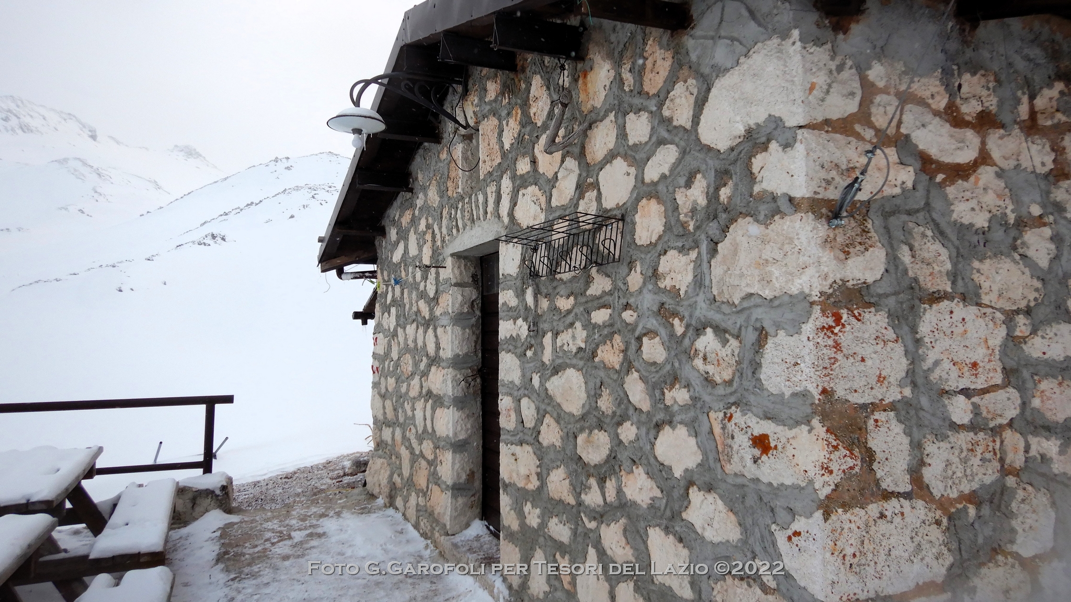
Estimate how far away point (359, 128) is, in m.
3.107
